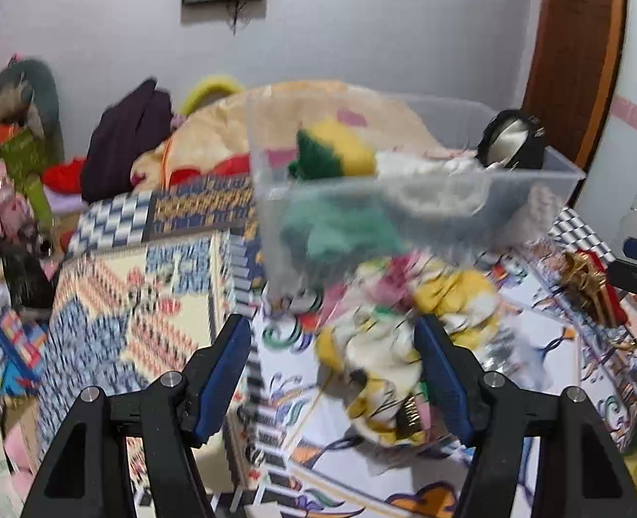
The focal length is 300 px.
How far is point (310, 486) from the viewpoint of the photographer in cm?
10.5

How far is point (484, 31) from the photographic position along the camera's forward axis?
4.377 feet

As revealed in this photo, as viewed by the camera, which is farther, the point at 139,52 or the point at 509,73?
the point at 509,73

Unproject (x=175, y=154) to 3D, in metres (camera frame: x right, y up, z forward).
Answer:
(-0.327, 0.231, 0.603)

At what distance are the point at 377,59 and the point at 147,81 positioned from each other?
3.983ft

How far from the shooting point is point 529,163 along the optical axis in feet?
0.574

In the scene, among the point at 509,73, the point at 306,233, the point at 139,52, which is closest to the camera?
the point at 306,233

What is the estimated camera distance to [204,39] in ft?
3.571

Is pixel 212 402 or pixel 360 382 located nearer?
pixel 212 402

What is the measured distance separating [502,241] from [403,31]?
5.519ft

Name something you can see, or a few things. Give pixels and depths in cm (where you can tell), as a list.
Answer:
- white cloth [437, 185]: 14.2 cm
- yellow-and-green sponge [333, 146]: 17.8 cm
- green knitted cloth [333, 234]: 15.2 cm
- patterned bedspread [137, 308]: 16.8 cm
- clear plastic bin [520, 180]

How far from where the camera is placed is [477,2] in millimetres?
1175

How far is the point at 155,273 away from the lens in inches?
7.45

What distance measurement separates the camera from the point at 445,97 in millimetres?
1639

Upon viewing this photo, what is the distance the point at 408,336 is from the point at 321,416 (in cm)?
5.9

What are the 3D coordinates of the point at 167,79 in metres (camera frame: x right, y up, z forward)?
(-0.760, 0.865, 1.165)

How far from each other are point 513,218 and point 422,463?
6.84 inches

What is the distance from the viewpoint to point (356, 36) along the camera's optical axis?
126.9 centimetres
